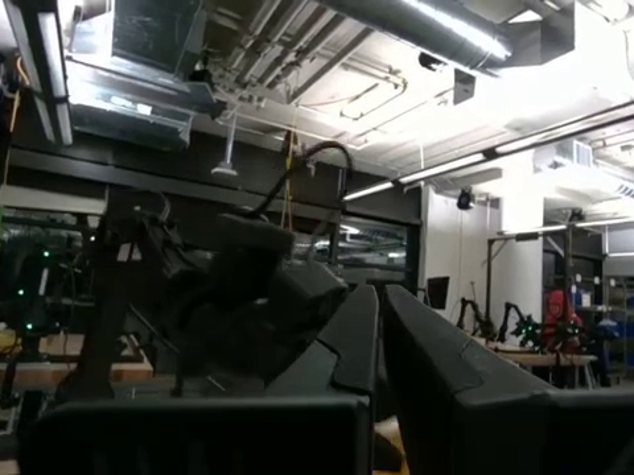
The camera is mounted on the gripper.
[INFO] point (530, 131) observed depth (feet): 12.1
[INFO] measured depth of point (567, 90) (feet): 9.9
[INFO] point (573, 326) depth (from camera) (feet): 10.8
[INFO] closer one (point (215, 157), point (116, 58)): point (116, 58)
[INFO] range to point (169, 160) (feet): 15.5
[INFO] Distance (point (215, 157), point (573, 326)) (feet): 12.8
